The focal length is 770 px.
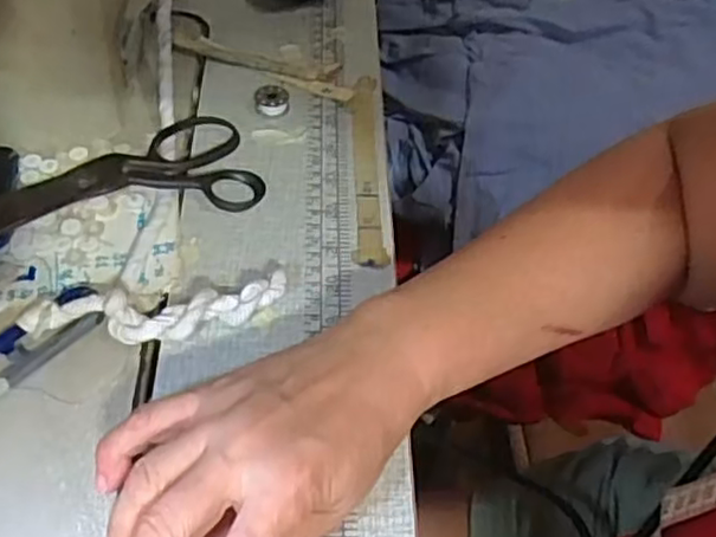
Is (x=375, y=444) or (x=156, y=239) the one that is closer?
(x=375, y=444)

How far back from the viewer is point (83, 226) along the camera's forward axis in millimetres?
395

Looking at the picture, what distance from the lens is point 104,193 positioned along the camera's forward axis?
1.309 feet

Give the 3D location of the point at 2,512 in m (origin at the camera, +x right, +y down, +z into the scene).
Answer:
(-0.141, 0.097, 0.302)

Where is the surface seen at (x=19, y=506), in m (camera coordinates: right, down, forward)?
(-0.135, 0.095, 0.304)

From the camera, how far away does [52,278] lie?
0.374 m

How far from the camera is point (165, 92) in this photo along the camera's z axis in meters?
0.448

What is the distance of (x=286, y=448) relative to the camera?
0.885ft

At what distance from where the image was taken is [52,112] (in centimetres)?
40.5

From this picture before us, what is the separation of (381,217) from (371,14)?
20.8 cm

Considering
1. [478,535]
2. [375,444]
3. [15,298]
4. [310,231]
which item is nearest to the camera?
[375,444]

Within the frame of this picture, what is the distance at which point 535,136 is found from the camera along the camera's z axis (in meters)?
0.592

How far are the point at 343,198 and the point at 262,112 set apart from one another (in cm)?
8.2

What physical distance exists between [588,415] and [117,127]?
1.515 feet

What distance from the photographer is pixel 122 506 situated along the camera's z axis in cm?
27.4

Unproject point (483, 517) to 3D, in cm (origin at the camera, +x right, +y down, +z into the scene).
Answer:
(7.8, 15.5, 48.4)

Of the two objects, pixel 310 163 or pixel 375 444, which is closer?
pixel 375 444

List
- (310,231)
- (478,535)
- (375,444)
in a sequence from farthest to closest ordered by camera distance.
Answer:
(478,535) → (310,231) → (375,444)

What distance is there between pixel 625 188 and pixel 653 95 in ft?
0.896

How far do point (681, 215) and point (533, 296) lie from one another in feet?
0.279

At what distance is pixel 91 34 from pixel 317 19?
0.181 metres

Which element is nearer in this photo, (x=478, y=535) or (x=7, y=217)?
(x=7, y=217)

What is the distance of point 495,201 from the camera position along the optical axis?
588mm
